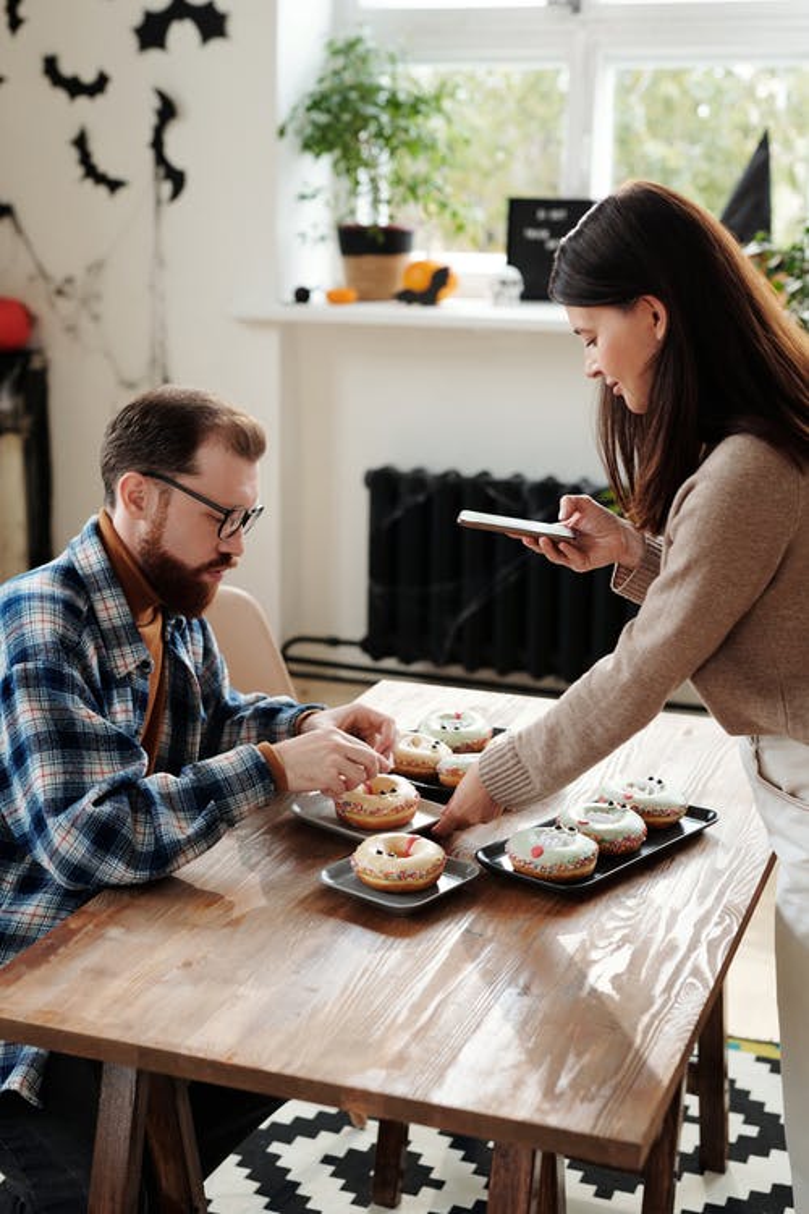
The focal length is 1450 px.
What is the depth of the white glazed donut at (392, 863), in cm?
151.2
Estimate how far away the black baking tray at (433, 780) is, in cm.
181.5
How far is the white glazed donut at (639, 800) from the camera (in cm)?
168.8
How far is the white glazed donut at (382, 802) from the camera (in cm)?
167.9
